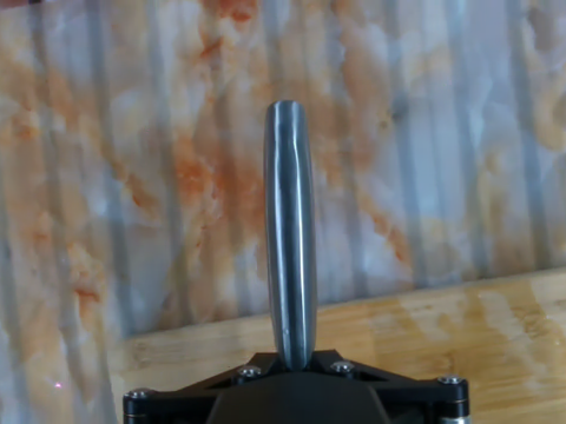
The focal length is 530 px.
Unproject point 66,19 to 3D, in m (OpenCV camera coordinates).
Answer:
(-0.149, -0.133, 0.375)

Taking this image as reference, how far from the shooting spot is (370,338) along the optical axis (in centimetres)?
33.8

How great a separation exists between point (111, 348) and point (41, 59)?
204 mm

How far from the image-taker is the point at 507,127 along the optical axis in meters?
0.350

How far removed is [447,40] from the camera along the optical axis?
354 mm

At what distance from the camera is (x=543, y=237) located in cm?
34.6

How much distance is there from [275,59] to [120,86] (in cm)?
10.8

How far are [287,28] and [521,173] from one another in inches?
7.25

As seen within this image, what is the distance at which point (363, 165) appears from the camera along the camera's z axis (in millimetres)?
357

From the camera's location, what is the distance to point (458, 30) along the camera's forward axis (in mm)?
353

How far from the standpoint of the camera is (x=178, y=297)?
365mm

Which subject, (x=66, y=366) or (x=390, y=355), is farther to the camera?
(x=66, y=366)

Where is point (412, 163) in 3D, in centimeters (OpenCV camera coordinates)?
(8.7, -3.3, 35.5)

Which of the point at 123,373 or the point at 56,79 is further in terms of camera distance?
the point at 56,79

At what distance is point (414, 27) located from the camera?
35.6 cm

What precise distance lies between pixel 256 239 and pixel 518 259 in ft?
0.572

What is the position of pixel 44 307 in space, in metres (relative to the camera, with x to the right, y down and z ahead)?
(-0.164, 0.066, 0.373)

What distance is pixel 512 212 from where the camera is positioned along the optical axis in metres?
0.349

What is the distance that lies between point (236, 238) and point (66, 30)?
185 mm

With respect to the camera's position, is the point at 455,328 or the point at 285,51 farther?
the point at 285,51
